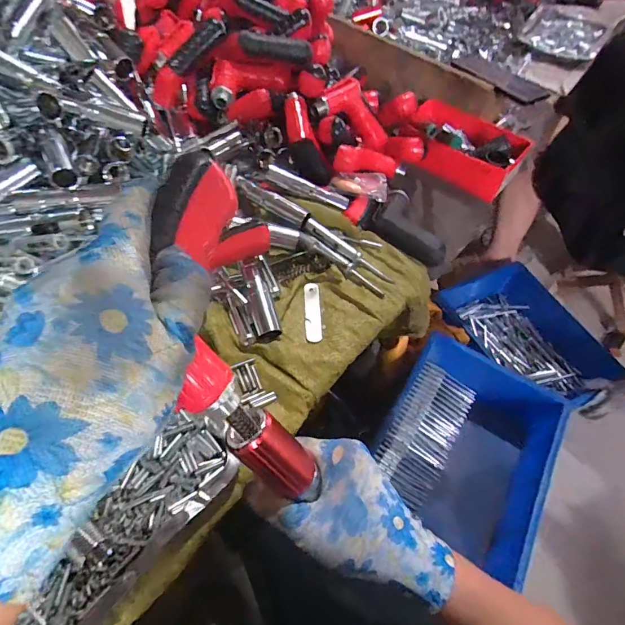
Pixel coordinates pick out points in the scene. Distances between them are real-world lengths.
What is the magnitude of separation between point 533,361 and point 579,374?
0.380ft

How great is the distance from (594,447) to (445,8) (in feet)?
3.578

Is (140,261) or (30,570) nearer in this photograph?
(30,570)

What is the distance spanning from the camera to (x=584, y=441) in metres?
1.066

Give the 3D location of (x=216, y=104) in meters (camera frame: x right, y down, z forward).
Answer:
(-0.129, -0.280, 0.564)

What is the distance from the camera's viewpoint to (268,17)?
0.635 m

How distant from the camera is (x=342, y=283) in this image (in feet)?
1.771

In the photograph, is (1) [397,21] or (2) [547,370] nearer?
(1) [397,21]

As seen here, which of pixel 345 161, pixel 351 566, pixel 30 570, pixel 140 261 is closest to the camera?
pixel 30 570

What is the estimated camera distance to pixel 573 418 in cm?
106.9

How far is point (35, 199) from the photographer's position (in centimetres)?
48.1

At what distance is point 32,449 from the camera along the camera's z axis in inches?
5.51

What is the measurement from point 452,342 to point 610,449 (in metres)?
0.554

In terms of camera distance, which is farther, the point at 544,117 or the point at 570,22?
the point at 570,22

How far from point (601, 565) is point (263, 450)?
1.231 metres

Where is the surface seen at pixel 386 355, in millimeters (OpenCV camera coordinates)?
(155, 90, 883)

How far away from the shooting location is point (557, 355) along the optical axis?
46.17 inches

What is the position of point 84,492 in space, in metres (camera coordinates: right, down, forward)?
(-0.080, 0.063, 0.146)

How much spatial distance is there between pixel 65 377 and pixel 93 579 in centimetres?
29.1

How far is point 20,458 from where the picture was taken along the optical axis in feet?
0.454

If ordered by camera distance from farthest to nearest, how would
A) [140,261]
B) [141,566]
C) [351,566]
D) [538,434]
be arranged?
[538,434] > [141,566] > [351,566] > [140,261]

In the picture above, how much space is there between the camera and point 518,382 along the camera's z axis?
86.2cm

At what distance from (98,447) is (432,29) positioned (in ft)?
3.386
